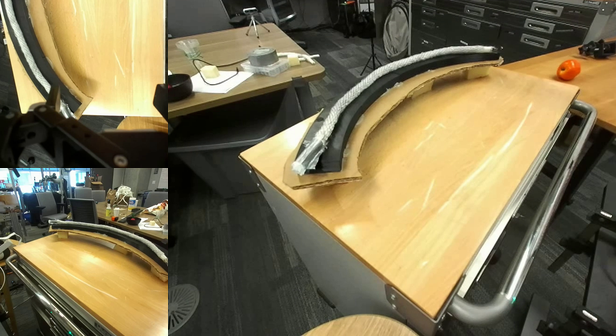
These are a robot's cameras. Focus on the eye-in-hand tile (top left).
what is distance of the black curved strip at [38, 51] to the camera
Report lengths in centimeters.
That's 43.9 cm.
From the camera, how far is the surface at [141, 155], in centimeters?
Looks like 8.3 cm.
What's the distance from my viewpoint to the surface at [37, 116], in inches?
Roughly 4.3 in from the viewpoint.
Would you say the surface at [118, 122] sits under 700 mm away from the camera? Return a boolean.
false
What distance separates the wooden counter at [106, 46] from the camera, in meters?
0.457 m or so.
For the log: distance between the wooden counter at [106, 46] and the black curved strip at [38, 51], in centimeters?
They're about 18.1 cm apart.
